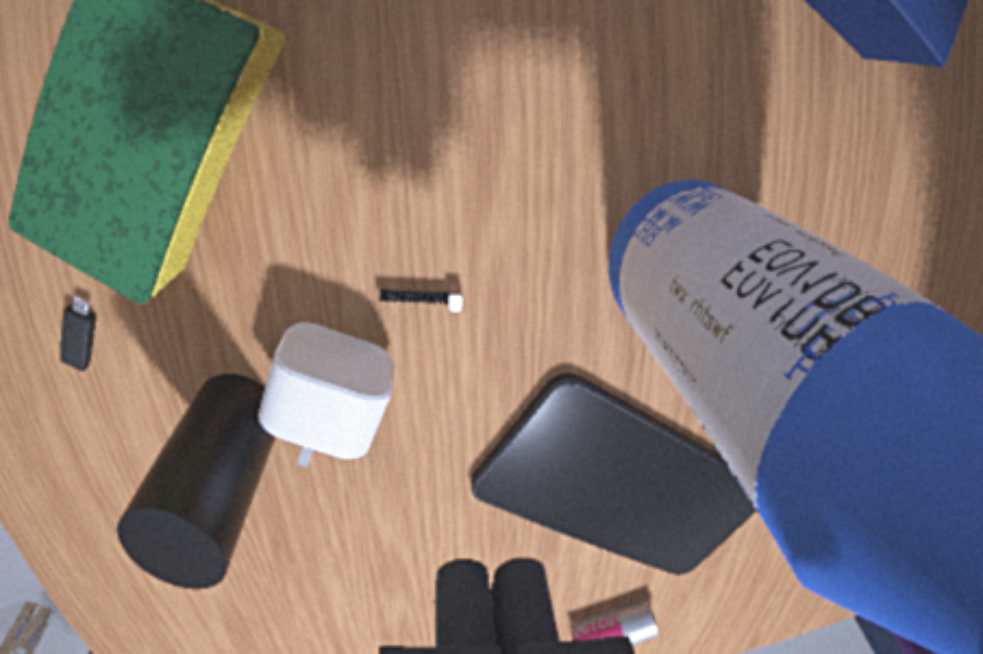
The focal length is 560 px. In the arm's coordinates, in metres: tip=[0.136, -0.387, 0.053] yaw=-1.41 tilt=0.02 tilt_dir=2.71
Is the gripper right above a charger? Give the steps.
Charger: at (327, 392)
Where the gripper would land: (463, 352)
Error right in the picture ≈ -0.049 m
Error up in the picture ≈ 0.005 m (measured in the arm's xy plane; from this camera angle, the point appears below the landing spot)
Picture right, in the arm's axes = (cos(yaw), sin(yaw)) = (cos(-1.41), sin(-1.41)) = (0.160, -0.987)
Picture up, in the arm's axes = (-sin(yaw), cos(yaw)) = (0.987, 0.160)
Move = error right · picture right + error up · picture up = -0.049 · (0.160, -0.987) + 0.005 · (0.987, 0.160) = (-0.003, 0.049) m
Target = tip + move = (0.136, -0.387) + (-0.003, 0.049) = (0.133, -0.338) m
Length of the move = √((-0.003)² + 0.049²) = 0.049 m
Lined up (within 0.02 m)? 0.049 ≥ 0.02, so no
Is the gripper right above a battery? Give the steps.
Battery: at (618, 622)
Where the gripper would land: (463, 352)
Error right in the picture ≈ 0.104 m
Error up in the picture ≈ -0.173 m
Picture right, in the arm's axes = (cos(yaw), sin(yaw)) = (cos(-1.41), sin(-1.41)) = (0.160, -0.987)
Picture up, in the arm's axes = (-sin(yaw), cos(yaw)) = (0.987, 0.160)
Move = error right · picture right + error up · picture up = 0.104 · (0.160, -0.987) + (-0.173) · (0.987, 0.160) = (-0.154, -0.130) m
Target = tip + move = (0.136, -0.387) + (-0.154, -0.130) = (-0.018, -0.517) m
Length of the move = √((-0.154)² + (-0.130)²) = 0.202 m
Lined up (within 0.02 m)? 0.202 ≥ 0.02, so no
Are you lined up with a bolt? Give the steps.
Bolt: at (425, 296)
Where the gripper would land: (463, 352)
Error right in the picture ≈ -0.017 m
Error up in the picture ≈ 0.027 m
Picture right, in the arm's axes = (cos(yaw), sin(yaw)) = (cos(-1.41), sin(-1.41)) = (0.160, -0.987)
Picture up, in the arm's axes = (-sin(yaw), cos(yaw)) = (0.987, 0.160)
Move = error right · picture right + error up · picture up = -0.017 · (0.160, -0.987) + 0.027 · (0.987, 0.160) = (0.024, 0.021) m
Target = tip + move = (0.136, -0.387) + (0.024, 0.021) = (0.160, -0.366) m
Length of the move = √(0.024² + 0.021²) = 0.032 m
Lined up (within 0.02 m)? 0.032 ≥ 0.02, so no
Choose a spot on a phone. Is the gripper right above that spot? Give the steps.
Phone: at (612, 479)
Where the gripper would land: (463, 352)
Error right in the picture ≈ 0.073 m
Error up in the picture ≈ -0.061 m
Picture right, in the arm's axes = (cos(yaw), sin(yaw)) = (cos(-1.41), sin(-1.41)) = (0.160, -0.987)
Picture up, in the arm's axes = (-sin(yaw), cos(yaw)) = (0.987, 0.160)
Move = error right · picture right + error up · picture up = 0.073 · (0.160, -0.987) + (-0.061) · (0.987, 0.160) = (-0.049, -0.082) m
Target = tip + move = (0.136, -0.387) + (-0.049, -0.082) = (0.087, -0.469) m
Length of the move = √((-0.049)² + (-0.082)²) = 0.096 m
Lined up (within 0.02 m)? 0.096 ≥ 0.02, so no
